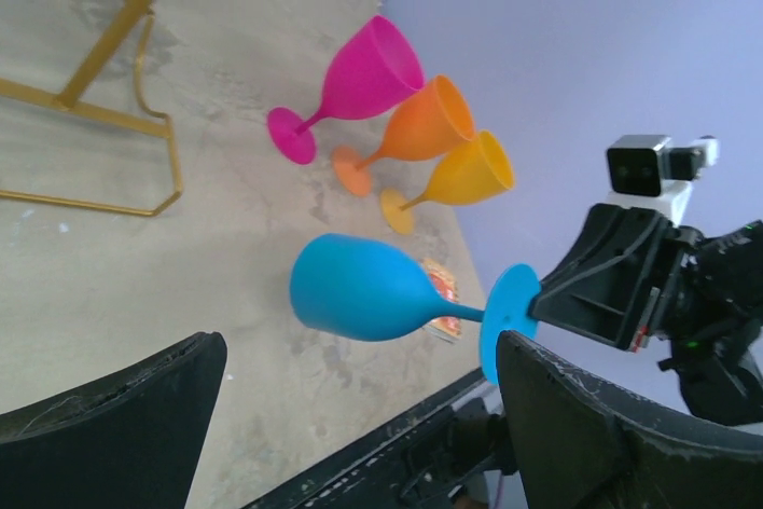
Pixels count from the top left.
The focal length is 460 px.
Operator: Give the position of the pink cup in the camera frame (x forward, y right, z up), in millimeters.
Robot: (441, -8, 179)
